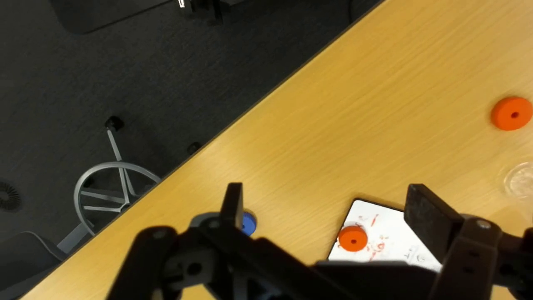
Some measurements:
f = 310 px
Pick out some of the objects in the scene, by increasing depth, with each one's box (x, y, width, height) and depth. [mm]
- orange round disc: [491, 97, 42, 34], 330 mm
- orange round disc: [339, 226, 29, 26], 405 mm
- small whiteboard: [328, 199, 113, 73], 412 mm
- black chair: [0, 231, 67, 69], 885 mm
- metal swivel stool: [74, 116, 87, 119], 1549 mm

